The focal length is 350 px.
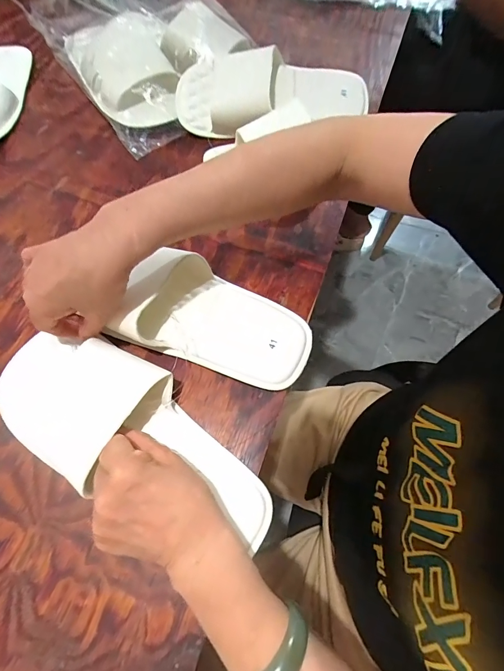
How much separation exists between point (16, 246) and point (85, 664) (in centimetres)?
40.5

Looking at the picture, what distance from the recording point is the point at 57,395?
312 millimetres

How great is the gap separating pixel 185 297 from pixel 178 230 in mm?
99

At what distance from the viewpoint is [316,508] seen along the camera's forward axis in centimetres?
47.7

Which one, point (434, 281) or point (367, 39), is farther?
point (434, 281)

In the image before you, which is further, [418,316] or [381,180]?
[418,316]

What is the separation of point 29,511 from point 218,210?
11.68 inches

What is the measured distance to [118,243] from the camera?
0.833 feet

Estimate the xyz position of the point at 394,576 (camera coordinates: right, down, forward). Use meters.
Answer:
(0.105, 0.178, 0.256)

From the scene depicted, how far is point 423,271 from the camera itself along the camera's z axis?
117.7 cm

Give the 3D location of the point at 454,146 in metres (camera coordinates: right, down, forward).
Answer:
(0.136, -0.127, 0.234)

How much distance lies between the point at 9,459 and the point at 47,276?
0.174 metres

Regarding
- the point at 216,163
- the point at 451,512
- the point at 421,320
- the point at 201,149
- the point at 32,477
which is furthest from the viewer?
the point at 421,320

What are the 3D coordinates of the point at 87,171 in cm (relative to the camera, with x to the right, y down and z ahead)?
(-21.3, -21.3, 45.1)

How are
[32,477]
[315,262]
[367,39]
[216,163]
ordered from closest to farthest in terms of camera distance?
[216,163], [32,477], [315,262], [367,39]

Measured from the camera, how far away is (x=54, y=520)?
291mm

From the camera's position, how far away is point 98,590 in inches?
10.70

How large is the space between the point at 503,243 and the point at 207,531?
0.965ft

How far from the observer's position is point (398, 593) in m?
0.247

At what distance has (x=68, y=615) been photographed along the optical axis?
266mm

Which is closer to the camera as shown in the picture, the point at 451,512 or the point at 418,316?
the point at 451,512

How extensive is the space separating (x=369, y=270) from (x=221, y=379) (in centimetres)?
97.8

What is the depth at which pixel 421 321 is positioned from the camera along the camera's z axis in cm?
110.6
